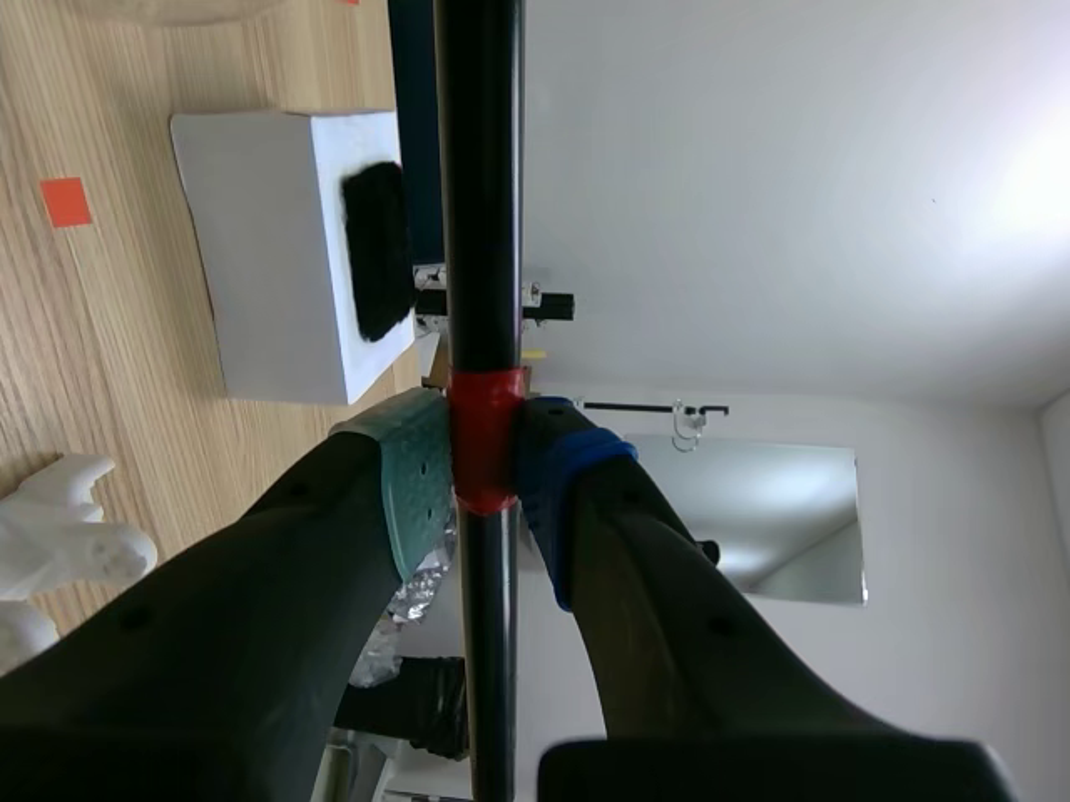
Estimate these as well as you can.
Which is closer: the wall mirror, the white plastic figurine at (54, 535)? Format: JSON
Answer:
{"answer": "white plastic figurine"}
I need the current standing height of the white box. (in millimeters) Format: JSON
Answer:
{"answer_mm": 78}
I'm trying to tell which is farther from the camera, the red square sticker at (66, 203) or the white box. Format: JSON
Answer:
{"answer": "white box"}
